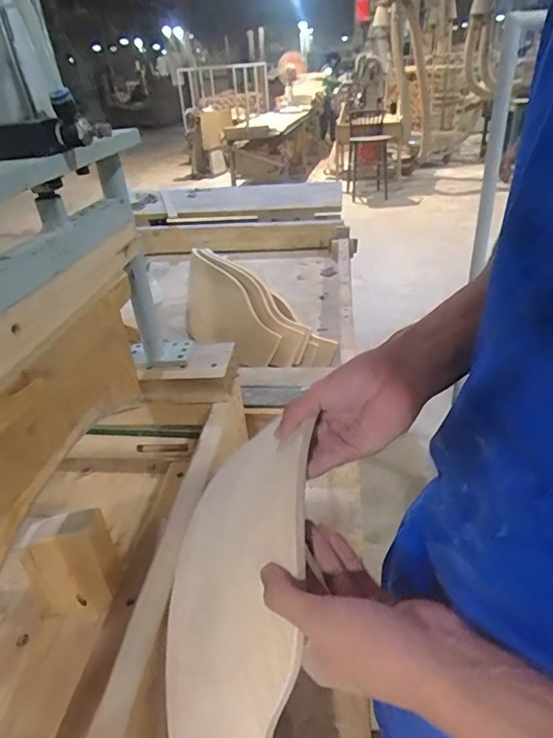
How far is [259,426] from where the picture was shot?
82.7 cm

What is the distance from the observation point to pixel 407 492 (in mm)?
698

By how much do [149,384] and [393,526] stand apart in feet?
1.310

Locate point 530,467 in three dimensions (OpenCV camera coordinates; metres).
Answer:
(0.136, 0.053, 0.260)

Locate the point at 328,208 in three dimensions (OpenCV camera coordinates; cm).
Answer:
(18.7, -57.9, 174.4)

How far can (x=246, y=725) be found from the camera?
35.8 cm

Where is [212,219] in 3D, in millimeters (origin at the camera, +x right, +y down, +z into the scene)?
(-226, -532, 1722)

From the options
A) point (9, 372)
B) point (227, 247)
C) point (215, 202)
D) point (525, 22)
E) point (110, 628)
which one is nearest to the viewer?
point (9, 372)

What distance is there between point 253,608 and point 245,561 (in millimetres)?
37

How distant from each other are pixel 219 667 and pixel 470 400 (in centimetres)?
28.0

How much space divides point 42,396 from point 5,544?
0.382 feet

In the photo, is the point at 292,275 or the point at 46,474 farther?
the point at 292,275

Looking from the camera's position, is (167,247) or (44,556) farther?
(167,247)

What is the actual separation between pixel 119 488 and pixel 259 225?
4.015ft

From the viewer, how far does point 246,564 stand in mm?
398

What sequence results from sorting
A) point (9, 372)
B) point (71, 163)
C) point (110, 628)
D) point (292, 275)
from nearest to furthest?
point (9, 372) < point (71, 163) < point (110, 628) < point (292, 275)

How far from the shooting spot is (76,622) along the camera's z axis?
565 mm

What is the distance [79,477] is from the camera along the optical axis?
0.763m

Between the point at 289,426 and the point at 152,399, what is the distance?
33.9cm

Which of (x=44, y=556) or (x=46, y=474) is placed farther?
(x=44, y=556)

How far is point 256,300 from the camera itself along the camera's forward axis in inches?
37.23

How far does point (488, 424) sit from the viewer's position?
0.297 metres

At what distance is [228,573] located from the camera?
1.329ft
